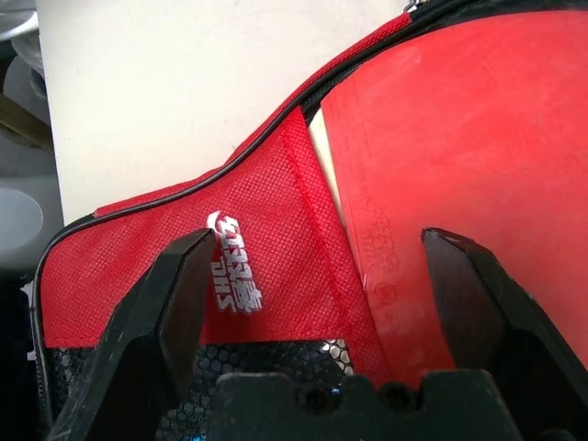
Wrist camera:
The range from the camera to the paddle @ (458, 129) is 0.124 meters.
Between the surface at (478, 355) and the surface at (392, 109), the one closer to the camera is the surface at (478, 355).
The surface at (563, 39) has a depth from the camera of 0.122 meters.
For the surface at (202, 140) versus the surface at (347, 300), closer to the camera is the surface at (347, 300).
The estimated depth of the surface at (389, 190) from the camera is 0.123 meters.
